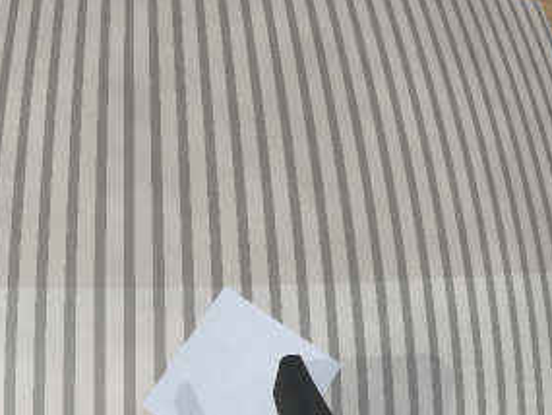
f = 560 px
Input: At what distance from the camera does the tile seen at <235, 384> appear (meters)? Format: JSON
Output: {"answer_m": 0.250}
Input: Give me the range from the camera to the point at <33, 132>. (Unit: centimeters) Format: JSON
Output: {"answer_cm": 27.1}
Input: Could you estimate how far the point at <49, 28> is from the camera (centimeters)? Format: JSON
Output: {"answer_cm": 29.5}
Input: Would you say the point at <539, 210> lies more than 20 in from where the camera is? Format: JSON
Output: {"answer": false}
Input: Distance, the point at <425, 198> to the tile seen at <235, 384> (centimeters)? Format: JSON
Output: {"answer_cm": 14.7}
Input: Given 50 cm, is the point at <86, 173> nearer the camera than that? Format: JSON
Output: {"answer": true}
